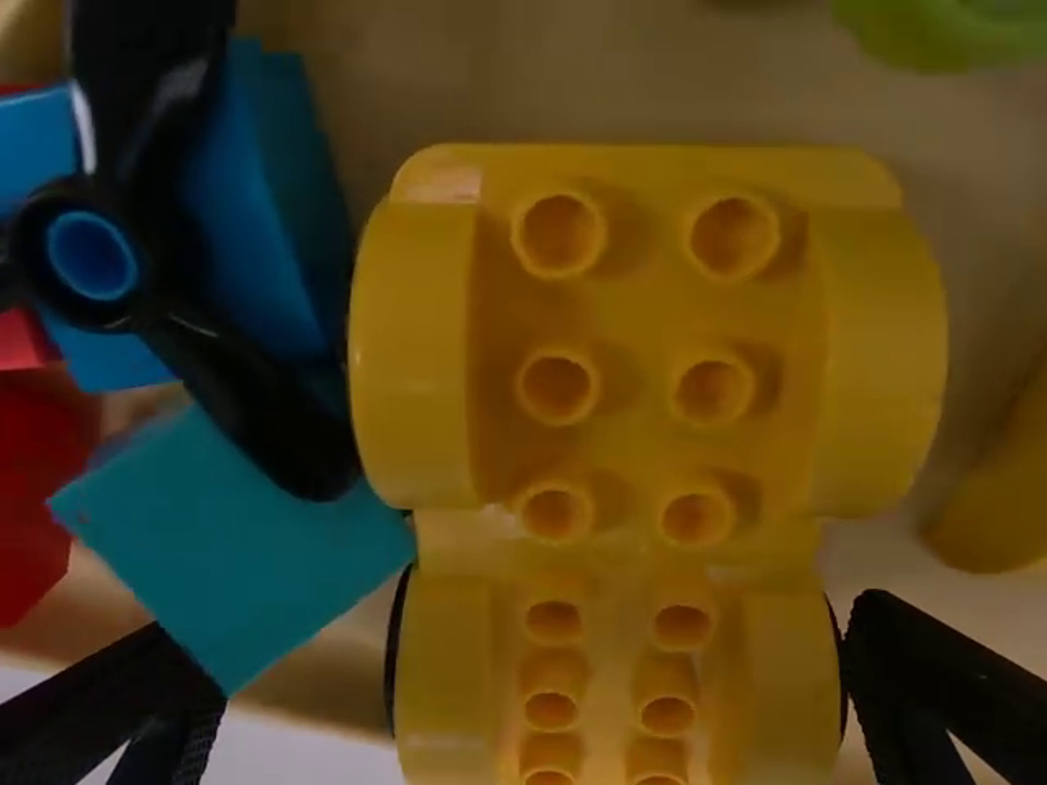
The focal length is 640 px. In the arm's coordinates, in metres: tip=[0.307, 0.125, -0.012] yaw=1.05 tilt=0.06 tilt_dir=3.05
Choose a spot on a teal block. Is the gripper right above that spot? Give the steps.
Teal block: at (247, 548)
Going straight down, the gripper lands at: (540, 630)
Offset right in the picture ≈ -0.035 m
Offset up in the picture ≈ 0.023 m
Picture right, in the arm's axes = (cos(yaw), sin(yaw)) = (cos(1.05), sin(1.05)) = (0.498, 0.867)
Picture up, in the arm's axes = (-sin(yaw), cos(yaw)) = (-0.867, 0.498)
Move = offset right · picture right + offset up · picture up = -0.035 · (0.498, 0.867) + 0.023 · (-0.867, 0.498) = (-0.037, -0.019) m
New position = tip + move = (0.307, 0.125) + (-0.037, -0.019) = (0.270, 0.106) m
Length of the move = √((-0.037)² + (-0.019)²) = 0.042 m
Lined up (within 0.02 m)? 0.042 ≥ 0.02, so no
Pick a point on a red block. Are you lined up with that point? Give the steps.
Red block: at (33, 493)
Going straight down, the gripper lands at: (540, 630)
Offset right in the picture ≈ -0.075 m
Offset up in the picture ≈ 0.019 m
Picture right, in the arm's axes = (cos(yaw), sin(yaw)) = (cos(1.05), sin(1.05)) = (0.498, 0.867)
Picture up, in the arm's axes = (-sin(yaw), cos(yaw)) = (-0.867, 0.498)
Move = offset right · picture right + offset up · picture up = -0.075 · (0.498, 0.867) + 0.019 · (-0.867, 0.498) = (-0.054, -0.056) m
New position = tip + move = (0.307, 0.125) + (-0.054, -0.056) = (0.253, 0.069) m
Length of the move = √((-0.054)² + (-0.056)²) = 0.078 m
Lined up (within 0.02 m)? 0.078 ≥ 0.02, so no
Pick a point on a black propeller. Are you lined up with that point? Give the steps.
Black propeller: at (238, 394)
Going straight down, the gripper lands at: (540, 630)
Offset right in the picture ≈ -0.033 m
Offset up in the picture ≈ 0.041 m
Picture right, in the arm's axes = (cos(yaw), sin(yaw)) = (cos(1.05), sin(1.05)) = (0.498, 0.867)
Picture up, in the arm's axes = (-sin(yaw), cos(yaw)) = (-0.867, 0.498)
Move = offset right · picture right + offset up · picture up = -0.033 · (0.498, 0.867) + 0.041 · (-0.867, 0.498) = (-0.052, -0.008) m
New position = tip + move = (0.307, 0.125) + (-0.052, -0.008) = (0.255, 0.117) m
Length of the move = √((-0.052)² + (-0.008)²) = 0.053 m
Lined up (within 0.02 m)? 0.053 ≥ 0.02, so no
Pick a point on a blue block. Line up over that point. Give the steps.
Blue block: at (247, 197)
Going straight down, the gripper lands at: (540, 630)
Offset right in the picture ≈ -0.030 m
Offset up in the picture ≈ 0.062 m
Picture right, in the arm's axes = (cos(yaw), sin(yaw)) = (cos(1.05), sin(1.05)) = (0.498, 0.867)
Picture up, in the arm's axes = (-sin(yaw), cos(yaw)) = (-0.867, 0.498)
Move = offset right · picture right + offset up · picture up = -0.030 · (0.498, 0.867) + 0.062 · (-0.867, 0.498) = (-0.069, 0.005) m
New position = tip + move = (0.307, 0.125) + (-0.069, 0.005) = (0.238, 0.130) m
Length of the move = √((-0.069)² + 0.005²) = 0.069 m
Lined up to begin with (within 0.02 m)? 0.069 ≥ 0.02, so no
